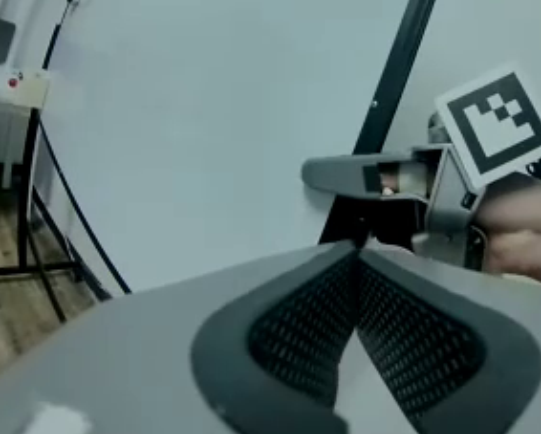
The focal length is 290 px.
Tell me: pixel (465, 144) or pixel (413, 188), which is nearer the camera?
pixel (465, 144)

Need depth of pixel (482, 192) from the camera. In cm, please. Number only.
15.7

How far do you reckon pixel (482, 192) is from pixel (379, 159) in cm? Number only.
7.9

Depth reading at pixel (362, 178) in cm? Number only.
21.5

How far off is pixel (392, 171) from whoever took this picture in cm? Number only.
20.3

Checking: how far is pixel (457, 239) from my camera right now in cm? Number only.
18.8

Estimate depth: pixel (379, 159). In cm, please. Number only.
20.3

